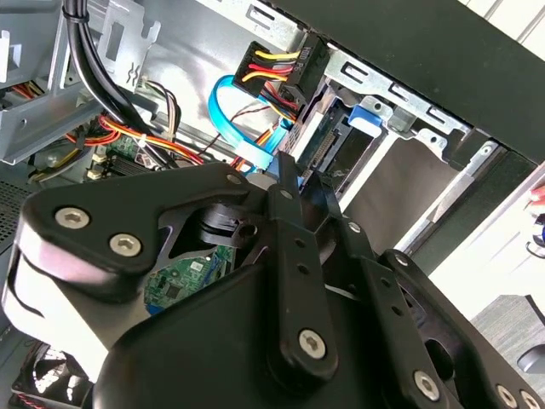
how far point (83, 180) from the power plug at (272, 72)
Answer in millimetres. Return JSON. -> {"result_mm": 295}
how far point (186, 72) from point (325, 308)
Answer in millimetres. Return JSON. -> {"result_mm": 292}
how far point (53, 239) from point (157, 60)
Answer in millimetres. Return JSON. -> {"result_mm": 286}
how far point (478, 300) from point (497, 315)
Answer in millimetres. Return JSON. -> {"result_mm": 1535}
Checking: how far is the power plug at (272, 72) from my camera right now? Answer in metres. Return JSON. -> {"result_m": 0.15}
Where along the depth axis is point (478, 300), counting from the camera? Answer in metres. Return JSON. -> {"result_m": 0.45}
